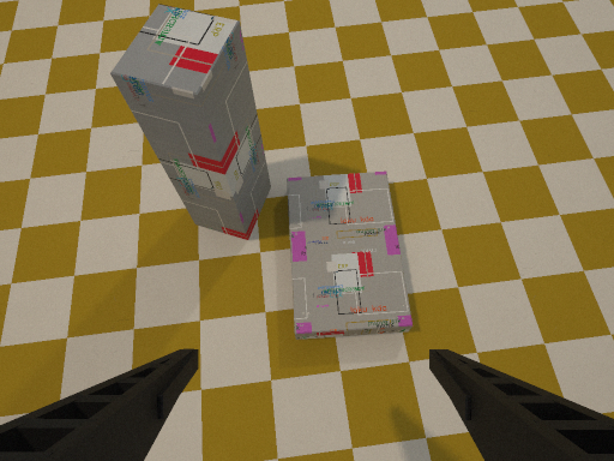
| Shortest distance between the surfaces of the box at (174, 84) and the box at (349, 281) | 16 mm |
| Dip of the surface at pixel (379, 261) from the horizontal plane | 0° |
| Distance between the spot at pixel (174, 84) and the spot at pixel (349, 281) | 195 mm |
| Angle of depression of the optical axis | 64° |
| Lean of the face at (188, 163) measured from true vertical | 0° |
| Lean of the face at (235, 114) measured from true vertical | 0° |
